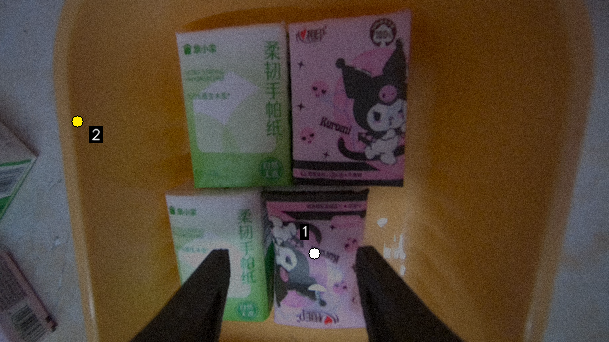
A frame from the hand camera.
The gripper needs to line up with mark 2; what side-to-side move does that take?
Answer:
8.0 centimetres to the left
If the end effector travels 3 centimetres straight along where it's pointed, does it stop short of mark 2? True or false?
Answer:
false
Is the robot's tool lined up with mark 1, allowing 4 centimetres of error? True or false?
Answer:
true
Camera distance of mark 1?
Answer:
11.0 centimetres
